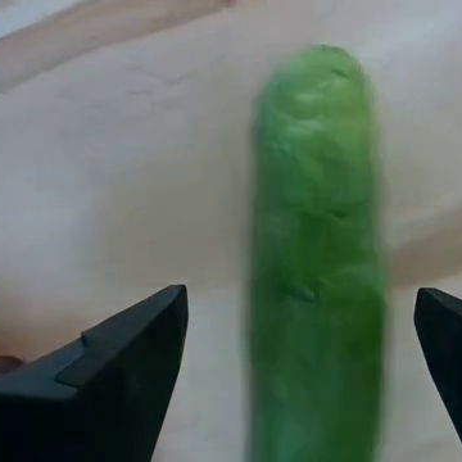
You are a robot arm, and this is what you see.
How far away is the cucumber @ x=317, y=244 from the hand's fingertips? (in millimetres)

17 mm from the fingertips.

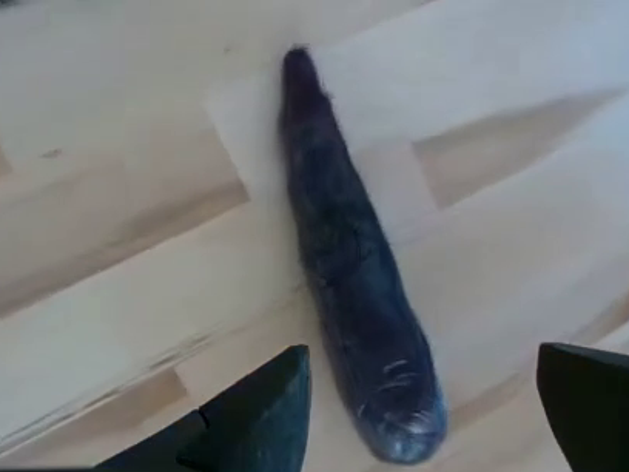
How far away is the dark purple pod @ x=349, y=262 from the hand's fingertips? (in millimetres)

78 mm from the fingertips.

